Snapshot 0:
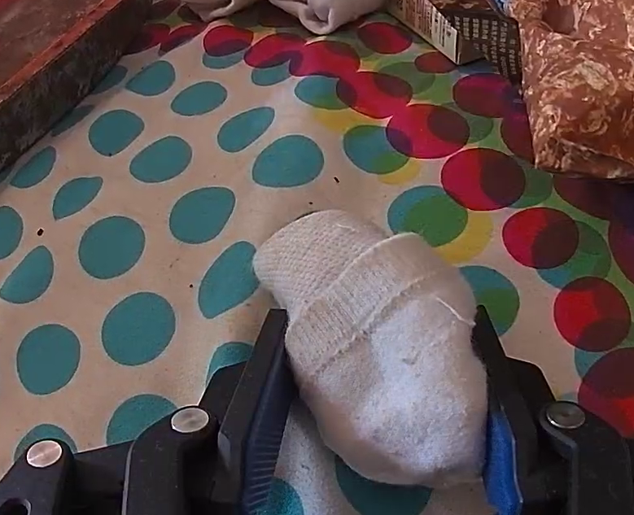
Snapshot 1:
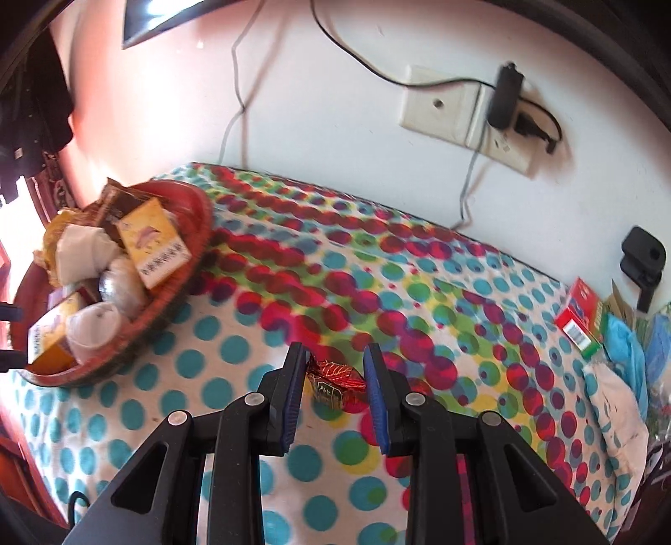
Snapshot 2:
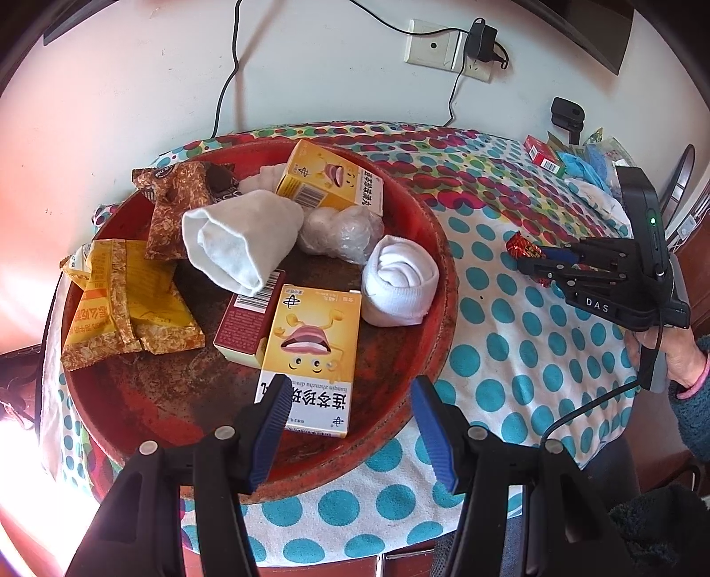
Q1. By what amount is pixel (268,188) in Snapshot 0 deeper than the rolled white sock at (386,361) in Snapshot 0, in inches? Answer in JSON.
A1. {"answer_in": 2.7}

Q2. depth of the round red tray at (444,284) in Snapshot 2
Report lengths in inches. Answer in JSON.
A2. {"answer_in": 6.8}

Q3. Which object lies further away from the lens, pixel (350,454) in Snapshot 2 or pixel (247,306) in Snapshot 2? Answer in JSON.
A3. {"answer": "pixel (247,306) in Snapshot 2"}

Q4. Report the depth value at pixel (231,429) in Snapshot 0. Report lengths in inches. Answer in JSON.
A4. {"answer_in": 3.2}

